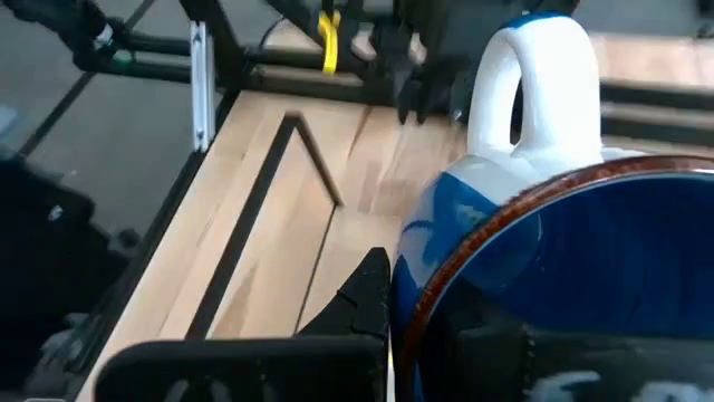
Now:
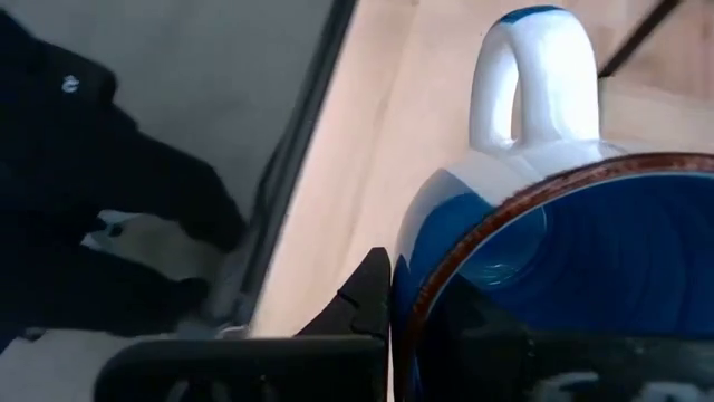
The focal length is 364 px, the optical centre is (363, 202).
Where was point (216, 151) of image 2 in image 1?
hidden
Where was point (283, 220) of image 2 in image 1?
[117, 320]
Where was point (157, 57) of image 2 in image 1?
[156, 173]
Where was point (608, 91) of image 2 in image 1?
[335, 217]
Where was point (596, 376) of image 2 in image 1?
on the gripper
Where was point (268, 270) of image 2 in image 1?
[97, 359]
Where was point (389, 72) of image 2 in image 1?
[215, 206]
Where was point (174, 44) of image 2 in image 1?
[171, 161]
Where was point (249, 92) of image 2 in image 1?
hidden
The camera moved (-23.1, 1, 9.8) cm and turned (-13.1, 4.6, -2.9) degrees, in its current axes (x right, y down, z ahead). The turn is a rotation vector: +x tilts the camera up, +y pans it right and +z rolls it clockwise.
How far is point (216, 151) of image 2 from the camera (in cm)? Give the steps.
Same point in image 1: hidden, so can't triangulate
Depth by eye ≈ 108.1 cm
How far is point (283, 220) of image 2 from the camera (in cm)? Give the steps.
Same point in image 1: (117, 320)
Lens distortion: small
Corrected for the turn = (117, 320) rotated by (13.1, -4.6, 2.9) degrees = (80, 224)
Disparity in x = 80 − 283 = -203 px
Pixels from centre = 80 − 363 = -283 px
Depth = (focal length × move right − pixels from centre × move ahead) ÷ disparity = (364 × (-23.1) − (-283) × 9.8) ÷ (-203) = (-8408.4 − (-2773.4)) ÷ (-203) = -5635 ÷ (-203) = 27.8 cm
